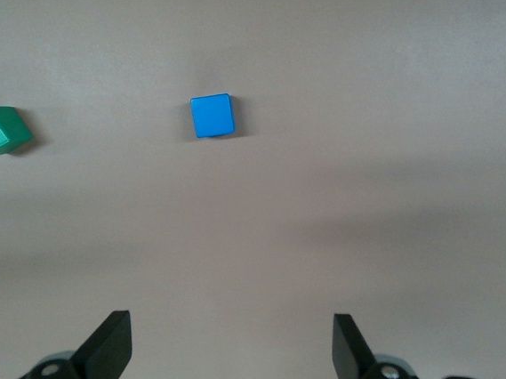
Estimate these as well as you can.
Measuring each object's horizontal distance from the right edge of the image, which is farther, the blue block at pixel [213, 118] or the green cube at pixel [0, 131]?
(A) the blue block
(B) the green cube
(B)
A person stands in front of the camera, facing it. Which of their hands, left or right, is farther from the green cube at pixel [0, 131]?
(A) right
(B) left
(B)
